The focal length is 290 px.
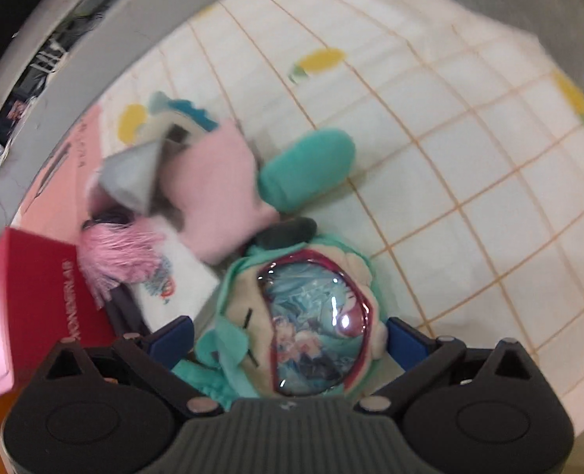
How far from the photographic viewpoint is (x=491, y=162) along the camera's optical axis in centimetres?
15.2

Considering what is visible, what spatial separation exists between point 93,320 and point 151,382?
180 mm

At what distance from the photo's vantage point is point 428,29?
0.595ft

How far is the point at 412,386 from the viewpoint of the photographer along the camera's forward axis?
2.45 inches

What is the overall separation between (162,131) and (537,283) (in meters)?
0.28

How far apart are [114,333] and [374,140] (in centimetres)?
25.1

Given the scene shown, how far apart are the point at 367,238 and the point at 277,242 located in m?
0.06

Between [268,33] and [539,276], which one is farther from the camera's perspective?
[268,33]

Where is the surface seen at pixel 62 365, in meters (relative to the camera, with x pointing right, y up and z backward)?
(-0.071, -0.039, -0.063)

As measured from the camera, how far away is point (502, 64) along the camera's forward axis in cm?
15.8

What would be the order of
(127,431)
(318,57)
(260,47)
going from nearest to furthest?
(127,431), (318,57), (260,47)

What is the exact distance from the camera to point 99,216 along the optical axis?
217 mm

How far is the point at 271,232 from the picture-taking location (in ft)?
0.51

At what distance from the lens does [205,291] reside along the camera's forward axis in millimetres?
182

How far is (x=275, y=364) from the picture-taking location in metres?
0.12

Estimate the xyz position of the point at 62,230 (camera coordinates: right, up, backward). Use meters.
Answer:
(-0.302, 0.013, -0.300)

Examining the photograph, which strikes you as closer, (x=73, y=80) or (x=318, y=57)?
(x=318, y=57)

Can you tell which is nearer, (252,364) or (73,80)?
(252,364)

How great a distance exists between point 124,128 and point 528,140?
1.292ft

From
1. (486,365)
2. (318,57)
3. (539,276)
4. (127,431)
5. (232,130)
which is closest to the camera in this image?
(127,431)

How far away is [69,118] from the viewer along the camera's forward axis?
4.125 ft

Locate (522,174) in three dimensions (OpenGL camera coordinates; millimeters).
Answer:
(148, 42, -142)
